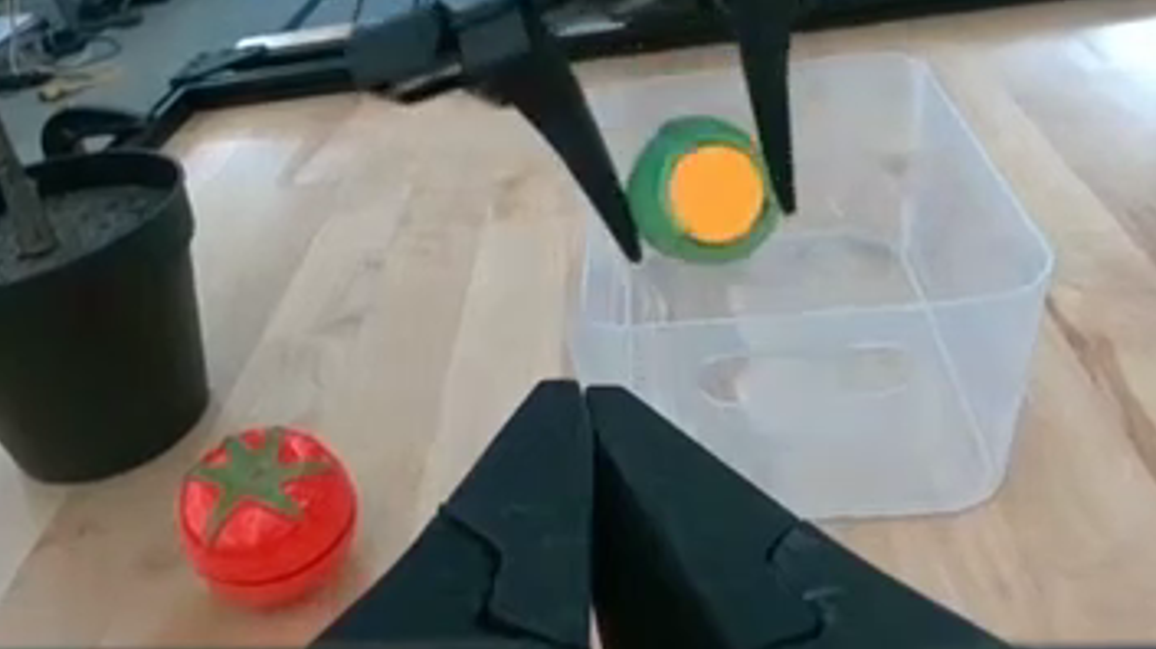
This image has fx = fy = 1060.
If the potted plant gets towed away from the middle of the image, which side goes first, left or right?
left

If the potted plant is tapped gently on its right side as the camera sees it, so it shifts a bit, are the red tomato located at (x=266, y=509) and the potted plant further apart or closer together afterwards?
further apart

